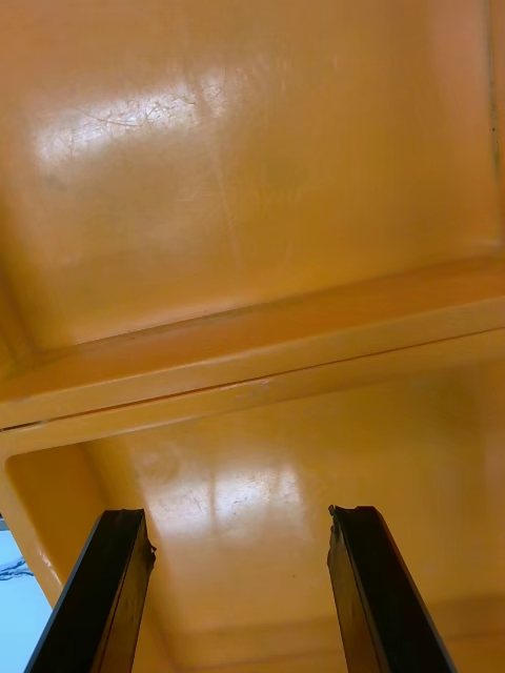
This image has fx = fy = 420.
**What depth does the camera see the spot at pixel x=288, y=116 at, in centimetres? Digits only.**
22.5

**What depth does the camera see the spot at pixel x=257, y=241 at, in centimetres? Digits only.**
24.7

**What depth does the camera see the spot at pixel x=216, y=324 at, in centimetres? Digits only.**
24.9

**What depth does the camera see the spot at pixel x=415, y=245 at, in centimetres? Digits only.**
24.2

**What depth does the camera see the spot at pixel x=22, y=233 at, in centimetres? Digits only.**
25.3

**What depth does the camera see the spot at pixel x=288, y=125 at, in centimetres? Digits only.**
22.7

